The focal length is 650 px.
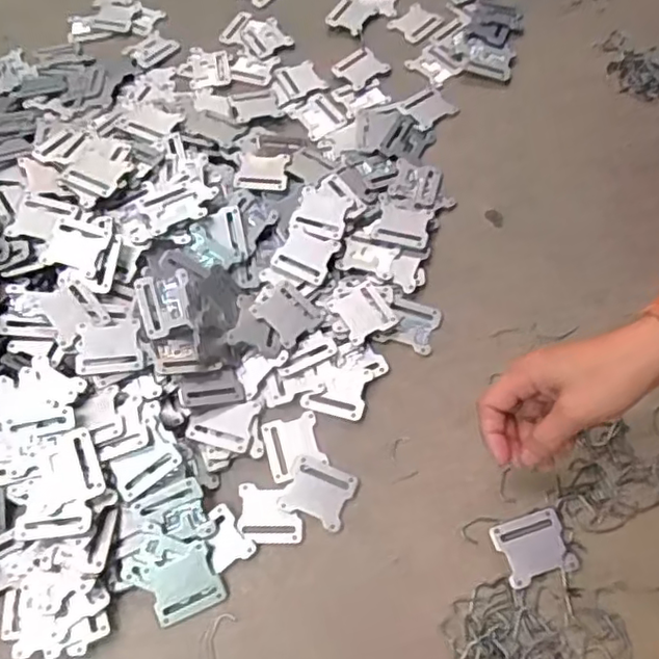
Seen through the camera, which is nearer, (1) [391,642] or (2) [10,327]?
(1) [391,642]

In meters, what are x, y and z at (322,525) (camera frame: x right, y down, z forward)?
(-0.005, 0.144, 0.474)

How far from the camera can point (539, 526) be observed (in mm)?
462

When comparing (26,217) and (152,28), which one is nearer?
(26,217)

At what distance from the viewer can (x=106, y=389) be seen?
488 mm

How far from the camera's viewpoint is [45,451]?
18.19 inches

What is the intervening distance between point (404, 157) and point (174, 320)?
0.279 metres

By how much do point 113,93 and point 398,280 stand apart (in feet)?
1.193

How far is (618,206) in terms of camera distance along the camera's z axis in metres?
0.602

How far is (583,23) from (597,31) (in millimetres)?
22

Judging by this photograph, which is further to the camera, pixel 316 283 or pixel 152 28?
pixel 152 28

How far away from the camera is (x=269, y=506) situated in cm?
48.2

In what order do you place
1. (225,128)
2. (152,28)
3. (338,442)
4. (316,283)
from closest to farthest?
(338,442) → (316,283) → (225,128) → (152,28)

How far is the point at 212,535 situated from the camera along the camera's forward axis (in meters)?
0.469

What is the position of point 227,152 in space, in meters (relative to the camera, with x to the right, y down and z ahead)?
(-0.100, -0.173, 0.630)

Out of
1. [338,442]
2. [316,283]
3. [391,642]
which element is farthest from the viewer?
[316,283]

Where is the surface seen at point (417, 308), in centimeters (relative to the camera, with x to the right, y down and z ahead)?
(7.5, -1.8, 55.3)

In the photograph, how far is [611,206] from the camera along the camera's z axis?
0.602 metres

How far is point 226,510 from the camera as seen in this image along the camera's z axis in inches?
18.87

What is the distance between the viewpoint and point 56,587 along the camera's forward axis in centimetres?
44.0

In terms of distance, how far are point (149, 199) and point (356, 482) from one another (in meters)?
0.303

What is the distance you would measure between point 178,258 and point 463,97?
1.144ft

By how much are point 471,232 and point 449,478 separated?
23.2 cm
